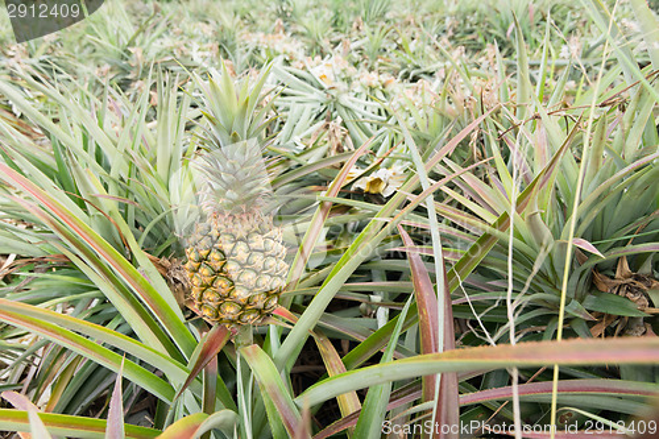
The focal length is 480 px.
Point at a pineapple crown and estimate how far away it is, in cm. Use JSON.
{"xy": [233, 179], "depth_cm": 53.8}
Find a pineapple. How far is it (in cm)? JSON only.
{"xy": [235, 222], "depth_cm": 53.8}
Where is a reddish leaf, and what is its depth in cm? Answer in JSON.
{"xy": [432, 342], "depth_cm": 48.9}
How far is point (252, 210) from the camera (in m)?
0.55
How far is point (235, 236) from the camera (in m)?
0.54
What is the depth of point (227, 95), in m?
0.55
